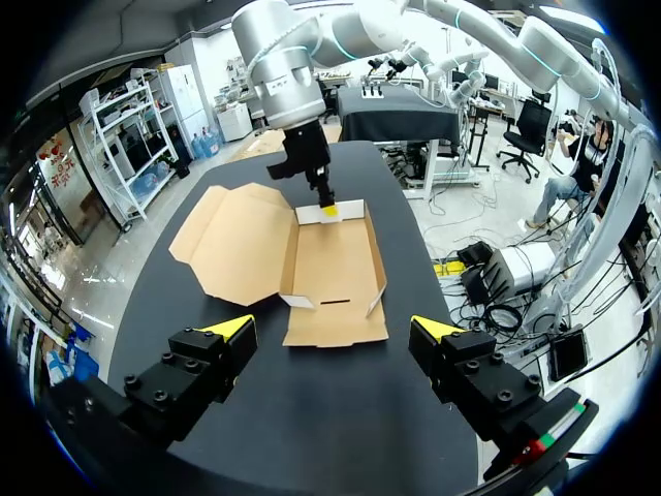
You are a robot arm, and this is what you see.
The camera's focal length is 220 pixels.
(1) Find out if the box at (311, 259) is farther than 50 centimeters from the camera
Write 1 for yes and 0 for no.
Solution: 0
(2) Guess how far the point at (508, 214) is from the lens. Give it in cm.
Solution: 145.5 centimeters, roughly.
(3) Is it the case that the point at (378, 154) is closer to the camera than the point at (200, 322)? Write 1 for yes and 0 for no.
Solution: 0
(4) What is the depth separation between the point at (464, 319) and the point at (486, 91), the farther of the two (cm)?
Solution: Depth difference is 209.6 centimeters.
(5) what's the real distance the point at (200, 322) to the box at (311, 259)
Give it in cm.
Solution: About 23.2 centimeters apart.
(6) Could you check if the point at (384, 247) is closer to the camera than 60 centimeters? Write 1 for yes and 0 for no.
Solution: 1
